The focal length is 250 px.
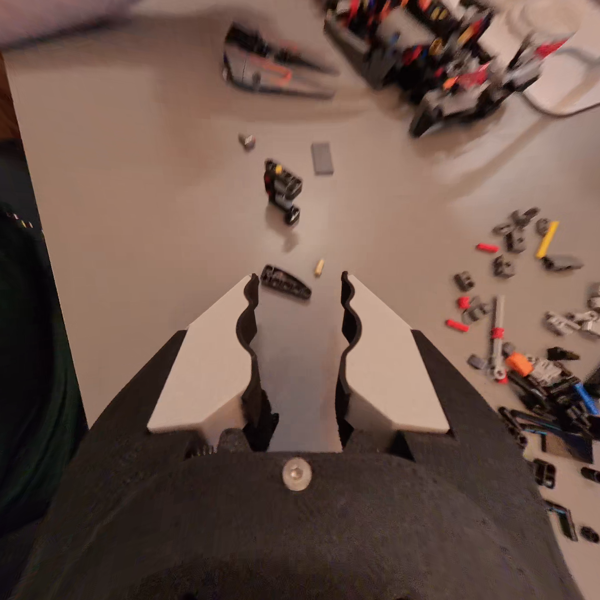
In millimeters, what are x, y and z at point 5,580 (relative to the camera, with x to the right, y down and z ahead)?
(-206, 196, 176)

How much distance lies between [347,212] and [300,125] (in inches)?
3.87

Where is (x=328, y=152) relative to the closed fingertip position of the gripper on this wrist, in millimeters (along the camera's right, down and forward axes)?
(25, -116, 71)

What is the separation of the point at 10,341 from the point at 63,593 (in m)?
0.226

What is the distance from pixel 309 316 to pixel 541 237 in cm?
21.0

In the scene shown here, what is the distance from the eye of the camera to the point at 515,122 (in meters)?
0.248

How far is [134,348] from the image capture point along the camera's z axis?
6.81 inches

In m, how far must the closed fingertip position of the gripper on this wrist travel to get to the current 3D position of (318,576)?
0.128

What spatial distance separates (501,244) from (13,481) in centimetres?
43.8

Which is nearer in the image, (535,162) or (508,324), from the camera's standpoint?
(508,324)

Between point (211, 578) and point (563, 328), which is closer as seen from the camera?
point (211, 578)

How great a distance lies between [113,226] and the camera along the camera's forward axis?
0.644 feet

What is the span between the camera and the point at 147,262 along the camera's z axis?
190mm

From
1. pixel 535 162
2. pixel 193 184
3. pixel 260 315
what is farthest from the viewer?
pixel 535 162

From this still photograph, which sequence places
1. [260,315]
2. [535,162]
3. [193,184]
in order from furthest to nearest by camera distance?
[535,162] → [193,184] → [260,315]

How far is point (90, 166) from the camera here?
20.9 cm

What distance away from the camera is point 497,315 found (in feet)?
0.614

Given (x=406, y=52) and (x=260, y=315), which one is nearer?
(x=260, y=315)

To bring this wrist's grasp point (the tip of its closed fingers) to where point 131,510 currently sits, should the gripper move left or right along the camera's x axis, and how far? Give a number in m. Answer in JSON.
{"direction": "left", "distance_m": 0.030}

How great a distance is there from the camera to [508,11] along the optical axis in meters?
0.287

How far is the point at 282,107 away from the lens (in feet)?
0.781

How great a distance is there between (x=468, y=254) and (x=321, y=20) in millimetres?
298

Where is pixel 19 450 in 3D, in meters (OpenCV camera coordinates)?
(-0.217, 0.116, 0.194)

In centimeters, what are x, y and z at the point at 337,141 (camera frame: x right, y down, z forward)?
(3.5, -14.6, 23.1)

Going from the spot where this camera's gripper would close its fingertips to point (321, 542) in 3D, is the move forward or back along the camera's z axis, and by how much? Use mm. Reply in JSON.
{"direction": "back", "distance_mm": 111}

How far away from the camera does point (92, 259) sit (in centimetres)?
18.8

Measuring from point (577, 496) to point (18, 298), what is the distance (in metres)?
0.411
